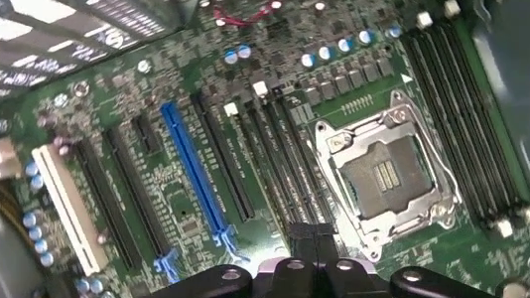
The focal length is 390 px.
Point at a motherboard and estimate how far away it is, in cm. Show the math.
Position in the image: (343, 110)
Edges: (47, 269), (492, 97)
Size in pixels = sqrt((492 - 47)**2 + (269 - 97)**2) = 477 px
Physical size ~ 32.1 cm
Distance from the camera = focal length * physical size / size in pixels = 390 * 32.1 / 477 = 26.2 cm
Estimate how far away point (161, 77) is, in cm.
25.8
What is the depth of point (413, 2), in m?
0.266
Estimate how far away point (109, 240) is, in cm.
25.6
